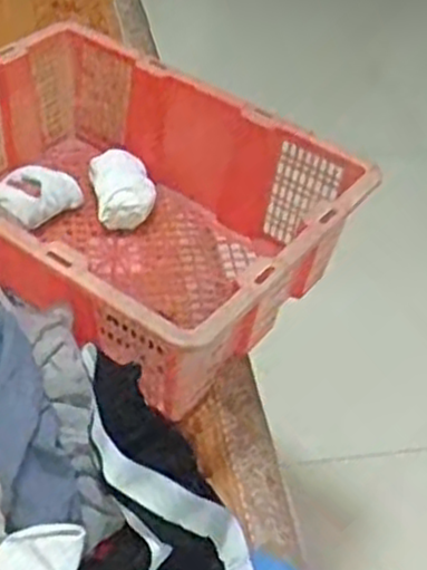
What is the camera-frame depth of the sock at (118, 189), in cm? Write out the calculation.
Opposite edges: (121, 149), (121, 231)
Real size parallel to the image plane: about 10.3 cm
Size in pixels = 231 - 149 = 82 px
Focal length: about 820 px
Distance = focal length * real size / size in pixels = 820 * 10.3 / 82 = 103.0 cm
